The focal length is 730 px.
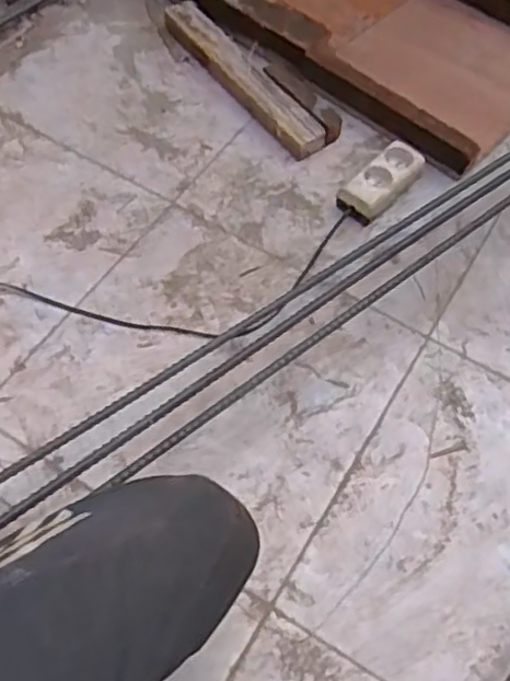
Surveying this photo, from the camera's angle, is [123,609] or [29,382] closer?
[123,609]

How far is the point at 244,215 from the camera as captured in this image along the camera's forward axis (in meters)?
1.036

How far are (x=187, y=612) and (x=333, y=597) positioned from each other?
26.9 centimetres

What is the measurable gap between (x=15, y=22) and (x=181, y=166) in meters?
0.447

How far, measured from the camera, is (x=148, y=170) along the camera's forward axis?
3.530ft

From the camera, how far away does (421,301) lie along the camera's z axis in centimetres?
97.0

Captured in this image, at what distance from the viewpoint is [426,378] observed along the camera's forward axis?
3.032ft

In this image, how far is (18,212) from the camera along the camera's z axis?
3.327 ft

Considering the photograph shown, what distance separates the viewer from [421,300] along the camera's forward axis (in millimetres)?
971

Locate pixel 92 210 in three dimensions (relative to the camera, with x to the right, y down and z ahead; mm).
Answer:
(-228, -181, 1027)

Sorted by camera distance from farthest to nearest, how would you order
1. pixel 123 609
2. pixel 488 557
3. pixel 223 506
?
pixel 488 557, pixel 223 506, pixel 123 609

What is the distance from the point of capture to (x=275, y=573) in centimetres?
77.5

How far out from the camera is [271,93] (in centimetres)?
113.1

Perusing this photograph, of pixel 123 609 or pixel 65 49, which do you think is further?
pixel 65 49

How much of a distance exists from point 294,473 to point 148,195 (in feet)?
1.514

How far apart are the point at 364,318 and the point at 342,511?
264mm

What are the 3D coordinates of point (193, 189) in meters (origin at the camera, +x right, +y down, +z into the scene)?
(-0.089, -0.216, 1.056)

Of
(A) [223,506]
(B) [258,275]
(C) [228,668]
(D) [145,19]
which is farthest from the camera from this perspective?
(D) [145,19]

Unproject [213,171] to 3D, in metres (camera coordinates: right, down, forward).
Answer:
(-0.060, -0.246, 1.071)

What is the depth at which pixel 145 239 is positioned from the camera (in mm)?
1010

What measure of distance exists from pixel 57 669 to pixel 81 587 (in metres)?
0.054

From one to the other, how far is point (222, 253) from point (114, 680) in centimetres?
61.2

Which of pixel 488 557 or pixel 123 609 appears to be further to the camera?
pixel 488 557
